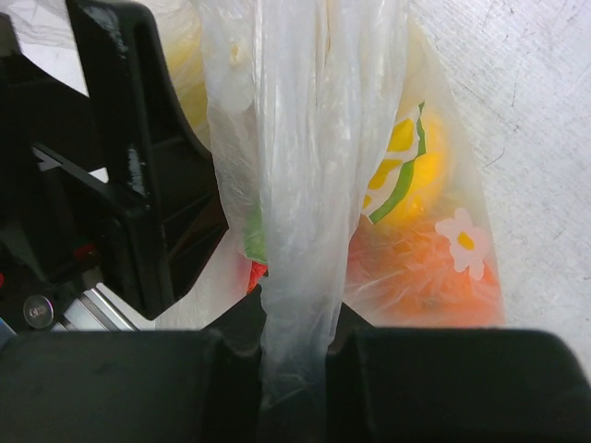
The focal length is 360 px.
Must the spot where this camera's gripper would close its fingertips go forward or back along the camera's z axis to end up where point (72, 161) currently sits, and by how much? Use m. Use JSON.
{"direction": "forward", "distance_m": 0.041}

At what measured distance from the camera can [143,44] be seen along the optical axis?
8.8 cm

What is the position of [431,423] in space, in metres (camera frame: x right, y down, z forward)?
(0.011, 0.016, 0.029)

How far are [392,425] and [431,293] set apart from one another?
0.230 metres

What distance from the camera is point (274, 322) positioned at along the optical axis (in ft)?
0.285

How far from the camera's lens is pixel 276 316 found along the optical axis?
0.296 ft

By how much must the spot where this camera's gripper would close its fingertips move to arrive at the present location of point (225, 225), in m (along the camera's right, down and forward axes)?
(-0.029, -0.016, 0.023)

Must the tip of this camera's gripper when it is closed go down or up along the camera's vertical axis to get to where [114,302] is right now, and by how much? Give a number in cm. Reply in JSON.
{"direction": "down", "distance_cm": 5.2}

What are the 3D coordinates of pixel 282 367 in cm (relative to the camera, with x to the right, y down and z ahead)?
(-0.3, 3.5, 8.6)

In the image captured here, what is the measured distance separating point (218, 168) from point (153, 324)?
21.7 centimetres

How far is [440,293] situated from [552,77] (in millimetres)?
168

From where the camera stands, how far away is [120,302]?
313 millimetres

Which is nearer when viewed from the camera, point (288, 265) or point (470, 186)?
point (288, 265)

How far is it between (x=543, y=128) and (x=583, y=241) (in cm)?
8.3

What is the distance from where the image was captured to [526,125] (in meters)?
0.252

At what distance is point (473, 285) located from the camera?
0.244m

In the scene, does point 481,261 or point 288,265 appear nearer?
point 288,265

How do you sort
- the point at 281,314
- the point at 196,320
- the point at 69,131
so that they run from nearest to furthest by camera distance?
the point at 281,314 < the point at 69,131 < the point at 196,320

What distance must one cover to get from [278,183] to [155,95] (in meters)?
0.043

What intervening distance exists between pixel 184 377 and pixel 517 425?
28 mm

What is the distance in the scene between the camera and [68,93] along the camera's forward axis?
178 mm

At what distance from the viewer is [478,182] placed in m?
0.259

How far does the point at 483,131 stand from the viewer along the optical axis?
0.257 metres

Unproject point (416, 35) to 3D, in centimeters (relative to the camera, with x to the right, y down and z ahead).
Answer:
(8.8, -13.3, 25.9)

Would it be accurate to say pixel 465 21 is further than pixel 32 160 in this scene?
Yes

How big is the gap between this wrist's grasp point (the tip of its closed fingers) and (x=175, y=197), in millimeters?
51

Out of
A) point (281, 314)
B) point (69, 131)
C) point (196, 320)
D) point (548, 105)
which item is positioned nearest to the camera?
point (281, 314)
